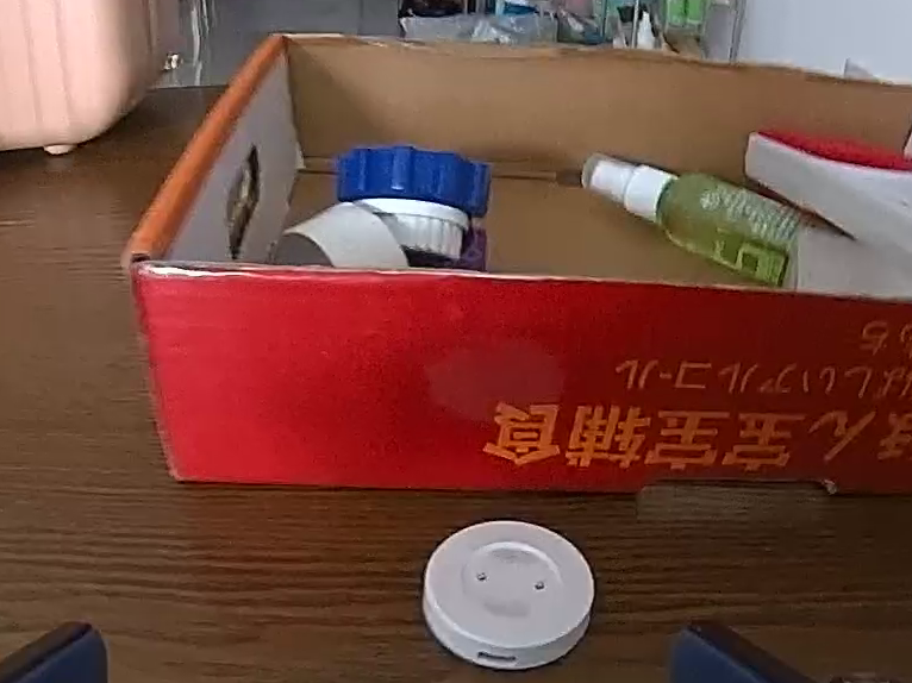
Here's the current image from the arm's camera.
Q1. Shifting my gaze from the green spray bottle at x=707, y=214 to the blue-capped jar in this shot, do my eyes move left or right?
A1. Left.

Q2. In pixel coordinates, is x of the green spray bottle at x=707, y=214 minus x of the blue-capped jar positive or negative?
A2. Positive.

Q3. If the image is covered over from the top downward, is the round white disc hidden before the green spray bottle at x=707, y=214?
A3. No.

